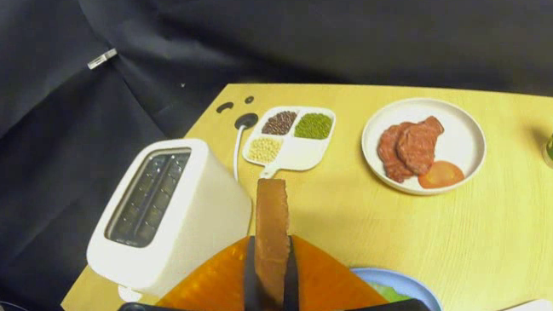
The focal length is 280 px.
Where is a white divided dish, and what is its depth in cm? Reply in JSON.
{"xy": [299, 156], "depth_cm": 46.7}
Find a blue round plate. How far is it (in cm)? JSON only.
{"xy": [375, 275], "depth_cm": 26.8}
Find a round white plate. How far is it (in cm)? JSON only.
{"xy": [462, 145], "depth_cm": 38.8}
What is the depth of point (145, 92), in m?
0.894
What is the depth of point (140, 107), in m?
0.894
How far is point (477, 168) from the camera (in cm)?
32.6
